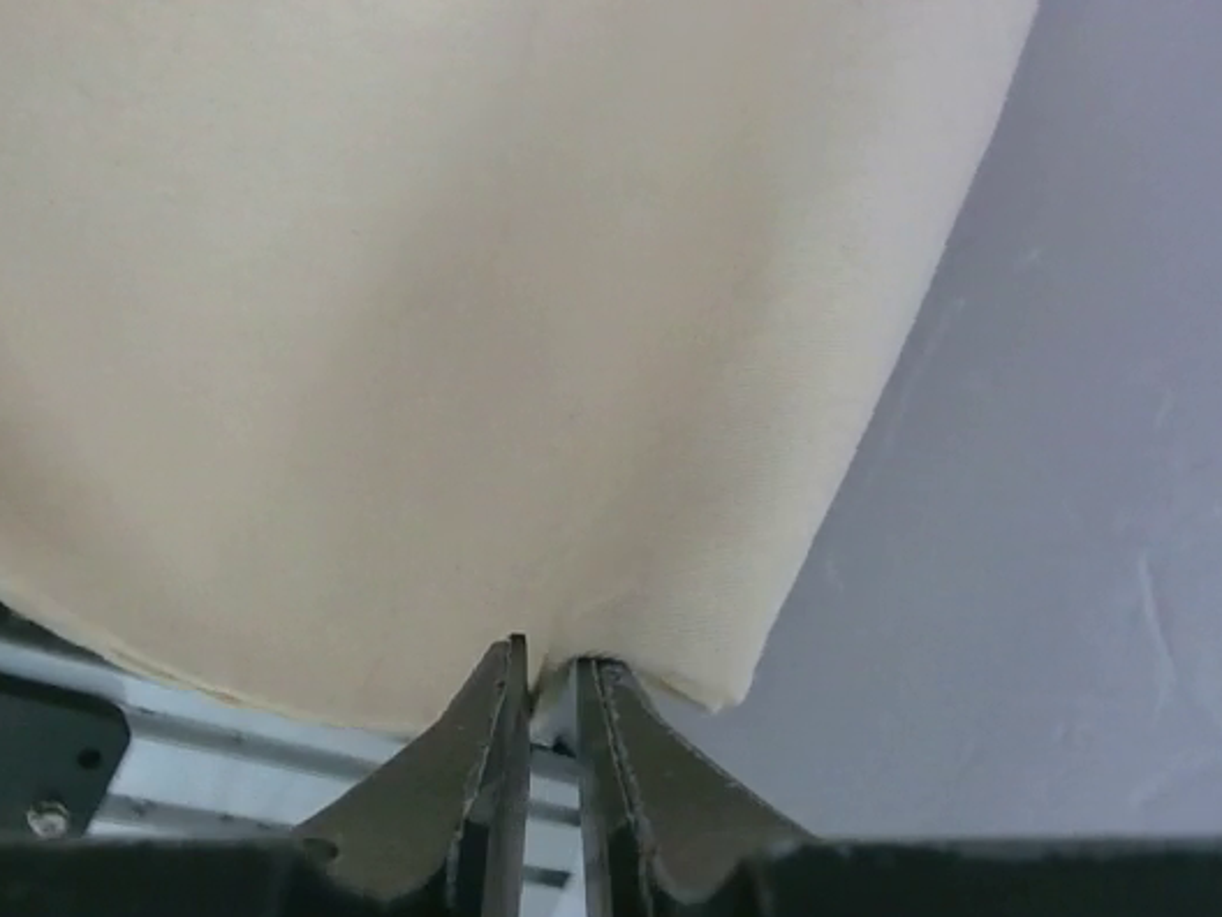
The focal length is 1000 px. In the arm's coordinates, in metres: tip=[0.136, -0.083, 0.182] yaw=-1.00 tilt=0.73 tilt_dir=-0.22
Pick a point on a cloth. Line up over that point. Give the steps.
Cloth: pixel (325, 316)
Going straight down, the gripper lands at: (300, 460)
Offset right in the picture: about 0.014 m
Offset up in the picture: about 0.031 m
Picture right, in the arm's axes = (cos(yaw), sin(yaw)) = (cos(-1.00), sin(-1.00)) = (0.540, -0.841)
Picture up, in the arm's axes = (-sin(yaw), cos(yaw)) = (0.841, 0.540)
Move = offset right * picture right + offset up * picture up = 0.014 * (0.540, -0.841) + 0.031 * (0.841, 0.540) = (0.034, 0.005) m
Target = tip + move = (0.136, -0.083) + (0.034, 0.005) = (0.170, -0.078) m
Length of the move = sqrt(0.034^2 + 0.005^2) = 0.034 m
Lined up before moving (within 0.02 m)? 0.034 >= 0.02, so no
